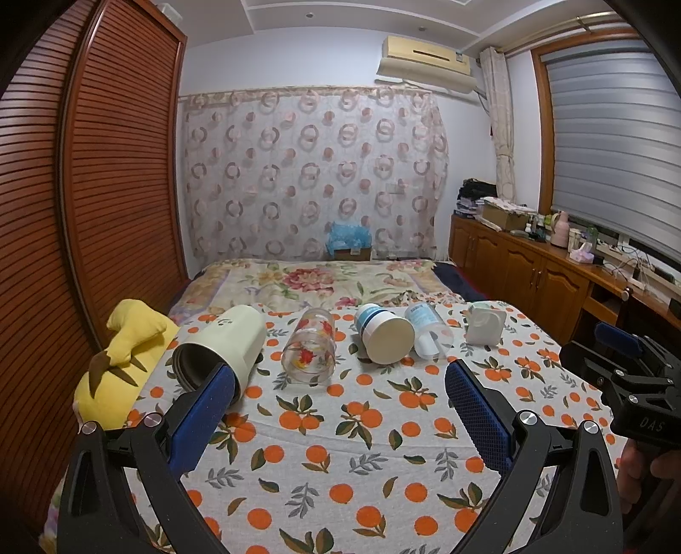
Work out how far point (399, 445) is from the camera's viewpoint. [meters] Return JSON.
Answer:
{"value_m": 0.230}
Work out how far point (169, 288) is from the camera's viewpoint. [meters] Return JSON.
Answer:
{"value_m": 1.080}
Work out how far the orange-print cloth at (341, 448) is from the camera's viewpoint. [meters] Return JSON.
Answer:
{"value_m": 0.230}
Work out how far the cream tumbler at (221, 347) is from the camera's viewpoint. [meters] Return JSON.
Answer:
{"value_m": 0.248}
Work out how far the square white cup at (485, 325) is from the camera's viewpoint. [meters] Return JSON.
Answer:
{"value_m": 0.376}
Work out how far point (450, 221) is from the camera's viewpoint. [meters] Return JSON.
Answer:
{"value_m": 2.286}
